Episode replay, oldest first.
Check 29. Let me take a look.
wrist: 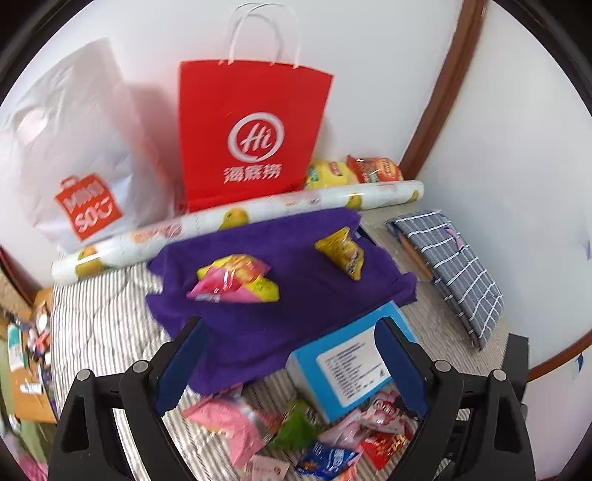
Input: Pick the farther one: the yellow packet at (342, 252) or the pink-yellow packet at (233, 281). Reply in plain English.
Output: The yellow packet, by depth.
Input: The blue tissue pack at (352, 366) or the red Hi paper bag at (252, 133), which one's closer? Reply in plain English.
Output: That's the blue tissue pack.
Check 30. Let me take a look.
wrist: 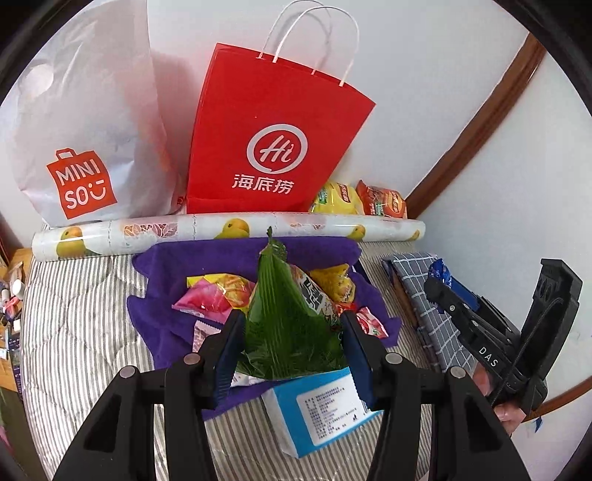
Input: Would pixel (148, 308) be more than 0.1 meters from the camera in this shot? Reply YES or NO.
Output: YES
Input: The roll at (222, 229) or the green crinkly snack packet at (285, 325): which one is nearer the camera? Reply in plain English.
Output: The nearer one is the green crinkly snack packet.
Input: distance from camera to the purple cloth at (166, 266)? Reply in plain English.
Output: 0.258 meters, roughly.
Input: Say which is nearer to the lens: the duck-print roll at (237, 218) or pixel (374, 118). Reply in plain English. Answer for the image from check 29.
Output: That would be the duck-print roll at (237, 218).
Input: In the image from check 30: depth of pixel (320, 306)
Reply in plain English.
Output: 0.106 meters from the camera.
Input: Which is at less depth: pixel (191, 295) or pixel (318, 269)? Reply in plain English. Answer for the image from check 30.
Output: That would be pixel (191, 295).
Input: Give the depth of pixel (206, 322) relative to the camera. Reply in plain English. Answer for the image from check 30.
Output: The depth is 0.252 meters.
